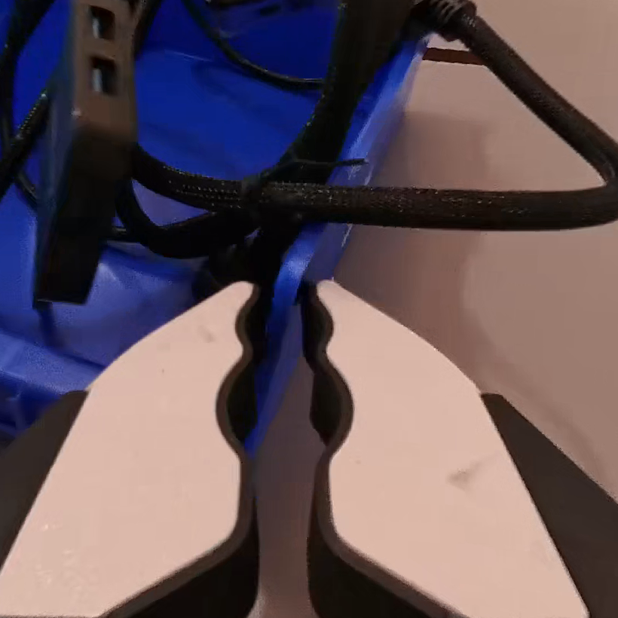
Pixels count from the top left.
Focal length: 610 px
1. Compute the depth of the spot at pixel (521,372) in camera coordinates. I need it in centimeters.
around 23.9 centimeters
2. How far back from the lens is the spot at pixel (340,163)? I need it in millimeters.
around 138 millimeters
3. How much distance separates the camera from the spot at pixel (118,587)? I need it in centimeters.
around 6.5 centimeters
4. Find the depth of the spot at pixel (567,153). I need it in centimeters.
around 35.1 centimeters
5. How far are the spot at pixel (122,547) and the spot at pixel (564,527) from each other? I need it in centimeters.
around 5.3 centimeters
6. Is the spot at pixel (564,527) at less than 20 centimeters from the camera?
yep
